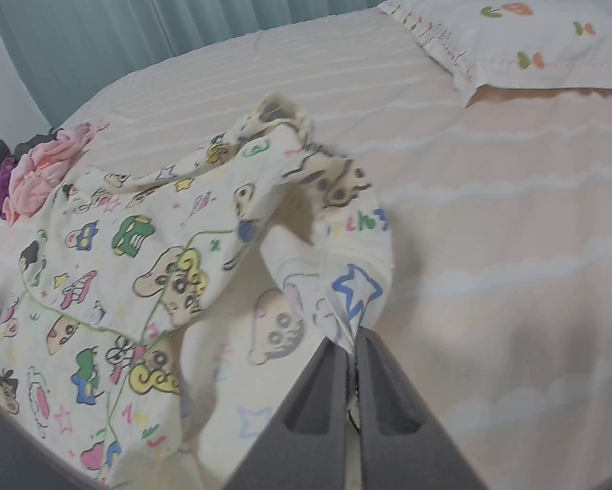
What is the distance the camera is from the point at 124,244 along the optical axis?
228 mm

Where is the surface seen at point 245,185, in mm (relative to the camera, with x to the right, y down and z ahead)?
(-38, -35, 156)

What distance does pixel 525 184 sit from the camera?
165mm

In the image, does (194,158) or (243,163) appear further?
(194,158)

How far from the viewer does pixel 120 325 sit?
7.06 inches

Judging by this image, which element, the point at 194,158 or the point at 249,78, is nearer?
the point at 194,158

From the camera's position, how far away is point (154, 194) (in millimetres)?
272

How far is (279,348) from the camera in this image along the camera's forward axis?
0.142 meters

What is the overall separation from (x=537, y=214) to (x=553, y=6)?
0.363 meters

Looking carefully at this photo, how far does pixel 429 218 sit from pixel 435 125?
0.128 metres

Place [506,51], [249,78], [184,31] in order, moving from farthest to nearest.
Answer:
[184,31]
[249,78]
[506,51]

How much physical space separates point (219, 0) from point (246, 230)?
1.554 metres

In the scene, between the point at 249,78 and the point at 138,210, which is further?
the point at 249,78

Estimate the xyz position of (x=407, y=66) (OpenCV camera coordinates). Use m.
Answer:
(0.157, -0.279, 0.330)

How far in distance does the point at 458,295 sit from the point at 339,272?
0.282 ft

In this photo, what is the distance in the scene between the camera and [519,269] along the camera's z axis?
135mm

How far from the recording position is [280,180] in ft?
0.416

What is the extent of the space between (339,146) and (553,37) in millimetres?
332

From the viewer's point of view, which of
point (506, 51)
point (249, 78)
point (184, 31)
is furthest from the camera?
point (184, 31)

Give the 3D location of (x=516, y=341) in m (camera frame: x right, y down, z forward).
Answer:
(0.113, 0.059, 0.115)

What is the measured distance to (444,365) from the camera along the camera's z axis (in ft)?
0.404

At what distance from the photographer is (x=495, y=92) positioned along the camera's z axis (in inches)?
9.46

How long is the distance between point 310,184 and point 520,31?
0.355 meters
